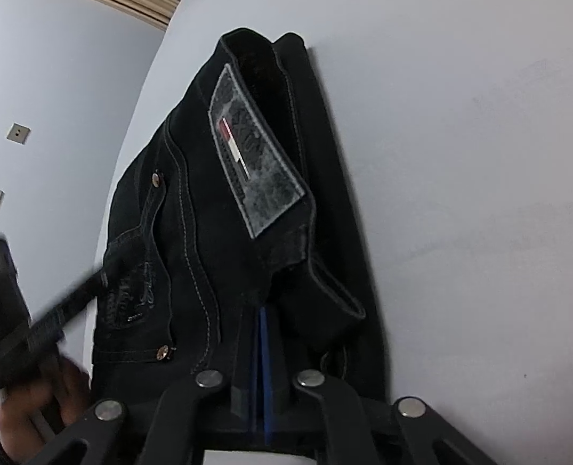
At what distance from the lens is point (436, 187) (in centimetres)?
11.4

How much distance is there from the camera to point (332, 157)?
0.15m

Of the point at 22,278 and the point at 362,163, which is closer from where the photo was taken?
the point at 362,163

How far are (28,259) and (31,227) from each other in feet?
0.44

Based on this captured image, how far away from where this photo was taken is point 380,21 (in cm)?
16.2

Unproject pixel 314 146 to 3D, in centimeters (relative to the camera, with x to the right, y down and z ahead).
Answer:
(1.4, -4.1, 15.3)

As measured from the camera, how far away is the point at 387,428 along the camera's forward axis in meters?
0.07

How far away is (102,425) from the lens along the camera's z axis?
5.8cm

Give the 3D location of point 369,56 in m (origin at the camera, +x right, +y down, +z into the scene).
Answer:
(0.048, -0.097, 0.161)

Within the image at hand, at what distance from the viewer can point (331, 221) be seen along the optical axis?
137 mm

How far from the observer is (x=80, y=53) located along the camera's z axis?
1359 mm

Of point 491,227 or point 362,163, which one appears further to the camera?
point 362,163

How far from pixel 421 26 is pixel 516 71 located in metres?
0.06

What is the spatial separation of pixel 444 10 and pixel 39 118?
162.5 cm

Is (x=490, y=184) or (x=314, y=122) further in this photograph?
(x=314, y=122)

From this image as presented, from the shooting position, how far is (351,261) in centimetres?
12.8

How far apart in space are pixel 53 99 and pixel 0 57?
1.435 feet

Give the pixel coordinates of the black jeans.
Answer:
(235, 201)
